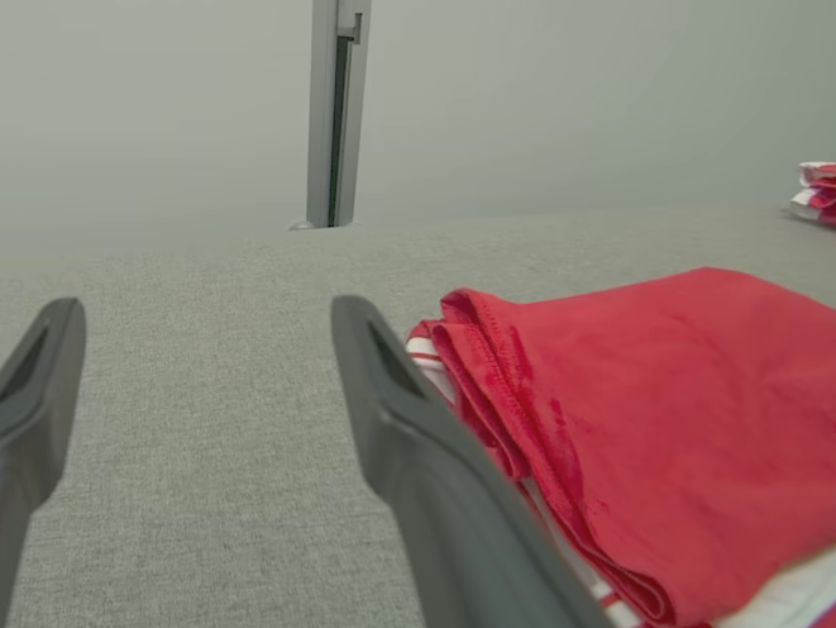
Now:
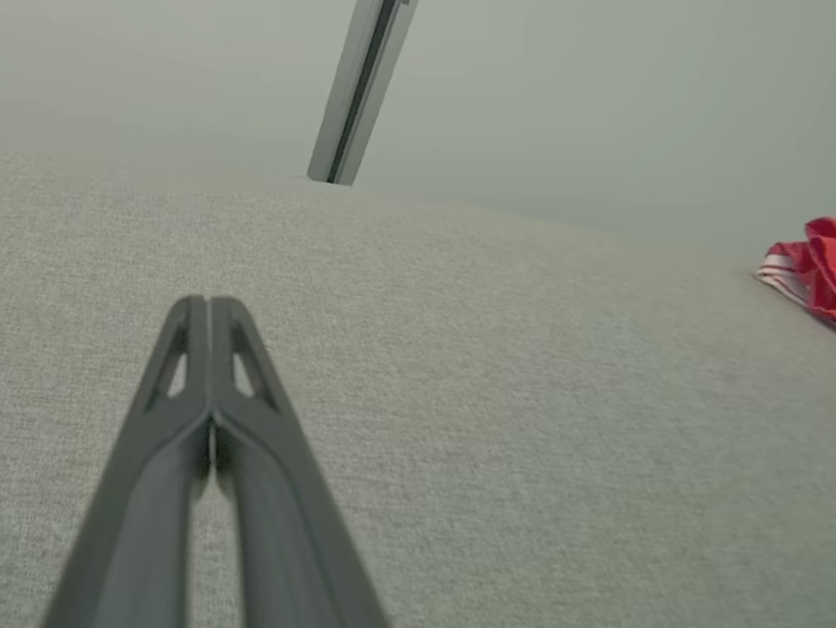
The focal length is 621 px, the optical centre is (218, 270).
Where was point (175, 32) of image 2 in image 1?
[151, 120]
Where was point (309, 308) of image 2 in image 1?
[303, 358]
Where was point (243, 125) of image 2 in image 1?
[235, 189]
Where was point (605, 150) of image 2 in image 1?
[590, 129]
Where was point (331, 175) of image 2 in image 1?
[330, 217]
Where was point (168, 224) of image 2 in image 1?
[165, 307]
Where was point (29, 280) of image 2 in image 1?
hidden
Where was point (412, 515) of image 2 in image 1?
hidden
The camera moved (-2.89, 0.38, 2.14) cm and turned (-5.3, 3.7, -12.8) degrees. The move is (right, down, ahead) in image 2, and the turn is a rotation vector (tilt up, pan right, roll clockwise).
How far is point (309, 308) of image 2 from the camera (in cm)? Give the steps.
Match in image 1: (303, 358)
Lens distortion: small
With the camera's turn undone = (303, 358) rotated by (5.3, -3.7, 12.8) degrees = (247, 312)
Parallax in x = 247 - 309 = -62 px
Pixels from centre = 247 - 218 = 29 px
Depth = (focal length * move right - pixels from centre * move ahead) / parallax = (621 * (-2.89) - 29 * 2.14) / (-62) = (-1794.69 - 62.06) / (-62) = -1856.75 / (-62) = 29.9 cm
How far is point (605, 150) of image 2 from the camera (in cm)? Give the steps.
Match in image 1: (590, 129)
Lens distortion: small
With the camera's turn undone = (590, 129) rotated by (5.3, -3.7, 12.8) degrees = (572, 155)
Parallax in x = 572 - 605 = -33 px
Pixels from centre = 572 - 218 = 354 px
Depth = (focal length * move right - pixels from centre * move ahead) / parallax = (621 * (-2.89) - 354 * 2.14) / (-33) = (-1794.69 - 757.56) / (-33) = -2552.25 / (-33) = 77.3 cm
